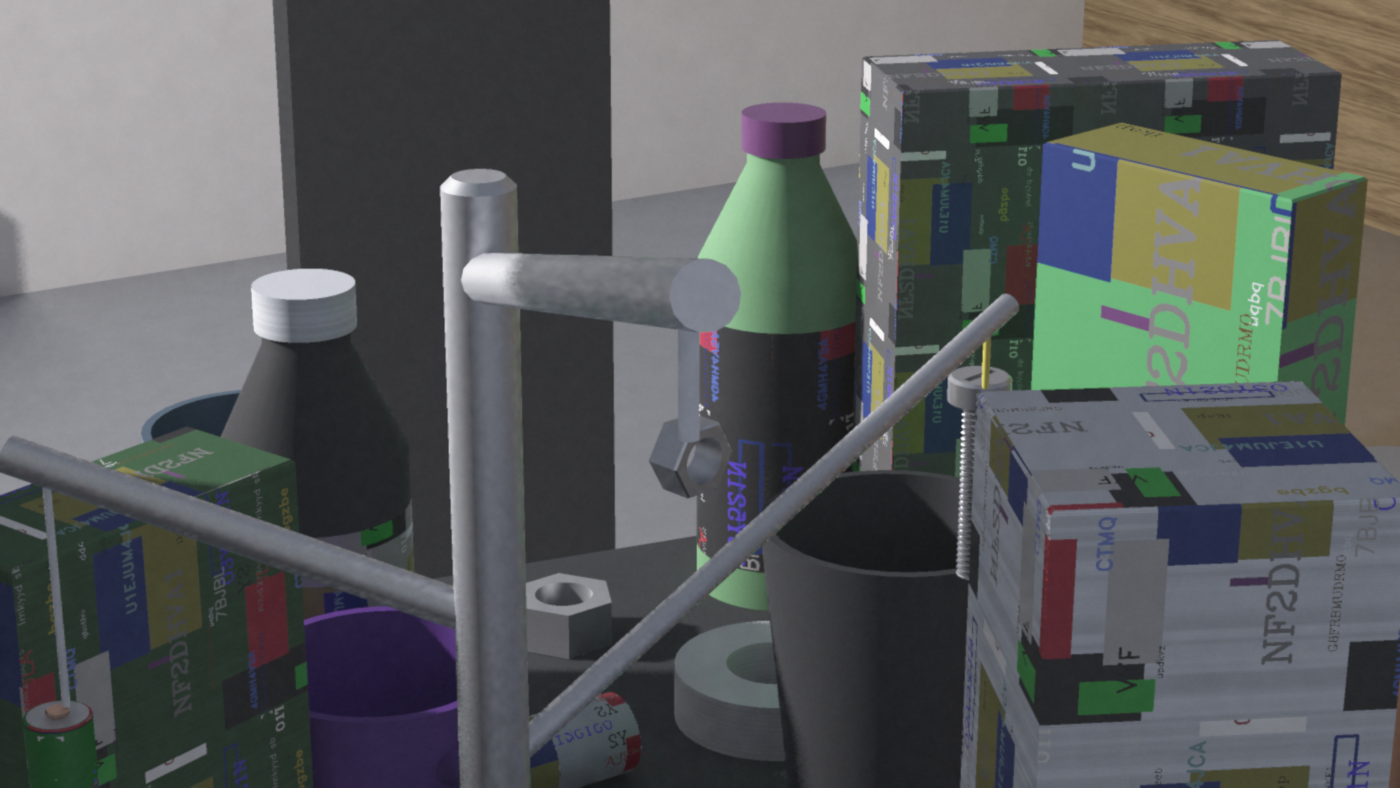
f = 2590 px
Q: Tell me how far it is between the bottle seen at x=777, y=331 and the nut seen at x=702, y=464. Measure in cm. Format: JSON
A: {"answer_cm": 55.8}
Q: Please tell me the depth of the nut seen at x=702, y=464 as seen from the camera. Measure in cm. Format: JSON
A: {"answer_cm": 35.3}
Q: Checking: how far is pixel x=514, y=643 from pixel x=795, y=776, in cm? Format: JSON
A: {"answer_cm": 27.0}
